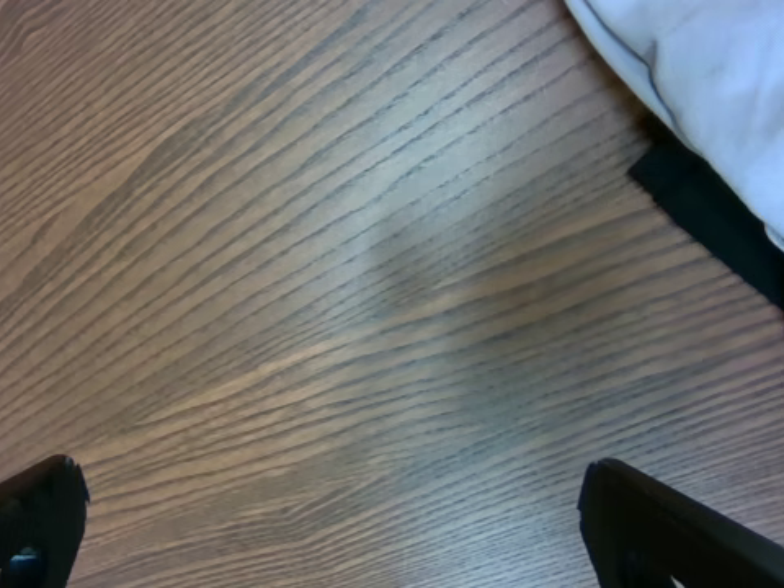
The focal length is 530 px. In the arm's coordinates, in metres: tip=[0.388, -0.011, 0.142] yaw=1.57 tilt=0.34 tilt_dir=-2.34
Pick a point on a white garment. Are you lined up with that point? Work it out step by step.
White garment: at (740, 66)
Going straight down, the gripper lands at: (415, 305)
Error right in the image ≈ 0.097 m
Error up in the image ≈ 0.089 m
Image right, in the arm's axes = (cos(yaw), sin(yaw)) = (cos(1.57), sin(1.57)) = (0.001, 1.000)
Image up, in the arm's axes = (-sin(yaw), cos(yaw)) = (-1.000, 0.001)
Move = error right × image right + error up × image up = 0.097 × (0.001, 1.000) + 0.089 × (-1.000, 0.001) = (-0.089, 0.097) m
Goal = tip + move = (0.388, -0.011) + (-0.089, 0.097) = (0.299, 0.086) m
Length of the move = √((-0.089)² + 0.097²) = 0.132 m
Lined up (within 0.02 m)? 0.132 ≥ 0.02, so no
